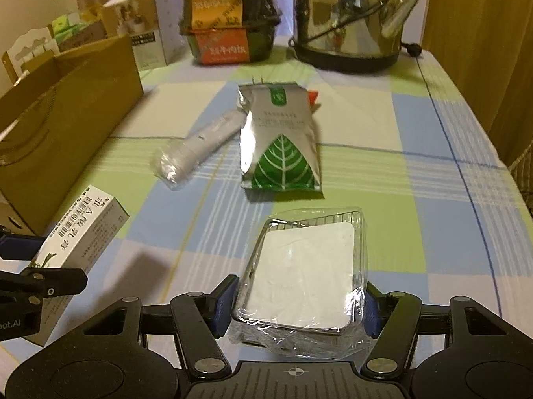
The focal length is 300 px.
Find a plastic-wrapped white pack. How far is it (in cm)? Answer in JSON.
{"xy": [299, 302], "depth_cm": 11.6}
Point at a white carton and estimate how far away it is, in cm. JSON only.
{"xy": [95, 217], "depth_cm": 16.8}
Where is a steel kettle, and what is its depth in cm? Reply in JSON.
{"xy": [351, 10], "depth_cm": 41.3}
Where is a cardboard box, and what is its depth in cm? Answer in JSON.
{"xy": [146, 15], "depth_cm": 44.6}
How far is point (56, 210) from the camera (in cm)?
28.5
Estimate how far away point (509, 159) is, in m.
0.796
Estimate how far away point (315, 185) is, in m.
0.301
